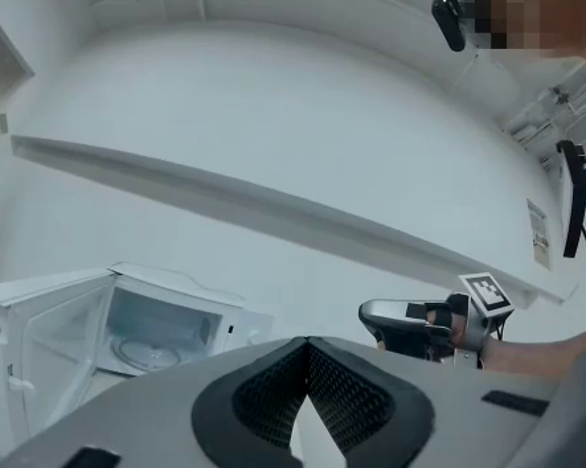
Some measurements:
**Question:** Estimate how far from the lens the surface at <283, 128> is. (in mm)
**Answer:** I'd estimate 920 mm.

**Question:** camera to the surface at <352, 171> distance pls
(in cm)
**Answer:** It's about 88.7 cm away.

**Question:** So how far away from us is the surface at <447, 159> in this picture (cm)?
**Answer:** Looks like 100.8 cm.

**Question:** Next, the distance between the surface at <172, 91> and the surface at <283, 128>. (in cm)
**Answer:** Around 74.7 cm.

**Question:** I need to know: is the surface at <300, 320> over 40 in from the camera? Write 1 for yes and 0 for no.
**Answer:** 0

